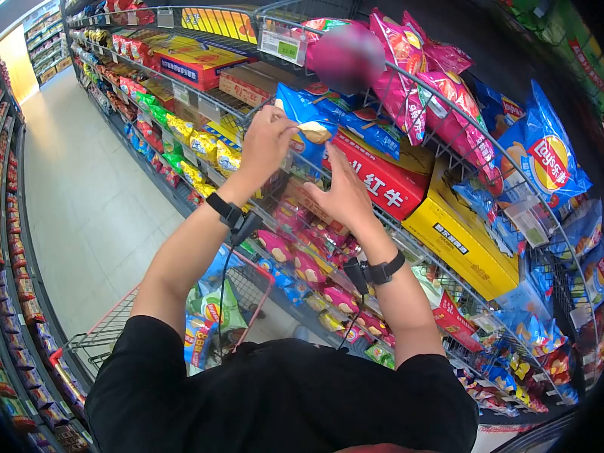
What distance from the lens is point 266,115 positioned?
1.152ft

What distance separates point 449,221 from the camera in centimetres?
45.9

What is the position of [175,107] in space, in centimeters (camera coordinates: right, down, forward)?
(-65.0, -61.1, 95.3)

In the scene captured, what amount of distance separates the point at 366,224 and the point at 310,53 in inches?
12.47

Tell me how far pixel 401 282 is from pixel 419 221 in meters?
0.226

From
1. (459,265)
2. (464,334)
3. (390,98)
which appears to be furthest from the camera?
(464,334)

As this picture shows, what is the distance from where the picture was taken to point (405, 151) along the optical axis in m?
0.589

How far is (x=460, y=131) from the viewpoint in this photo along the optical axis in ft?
0.970

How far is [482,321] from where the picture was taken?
40.1 centimetres

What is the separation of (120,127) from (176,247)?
209.5 centimetres

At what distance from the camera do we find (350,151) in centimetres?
52.4

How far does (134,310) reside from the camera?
0.765 ft

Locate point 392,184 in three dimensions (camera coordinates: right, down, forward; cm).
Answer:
(21.3, -9.6, 51.1)

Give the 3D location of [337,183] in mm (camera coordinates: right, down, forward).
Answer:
(61, -72, 387)

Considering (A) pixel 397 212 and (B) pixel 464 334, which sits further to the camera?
(B) pixel 464 334

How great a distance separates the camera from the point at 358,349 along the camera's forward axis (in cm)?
116.2

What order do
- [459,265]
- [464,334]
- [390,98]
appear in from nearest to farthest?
[390,98] → [459,265] → [464,334]

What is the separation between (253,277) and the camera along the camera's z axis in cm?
127.3

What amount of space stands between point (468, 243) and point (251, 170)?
0.511m

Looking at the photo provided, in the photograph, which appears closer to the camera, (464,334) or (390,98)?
(390,98)

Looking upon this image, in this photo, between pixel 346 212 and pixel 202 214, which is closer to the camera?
pixel 202 214

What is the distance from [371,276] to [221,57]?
88.2 cm

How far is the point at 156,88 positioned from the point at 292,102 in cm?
108.4
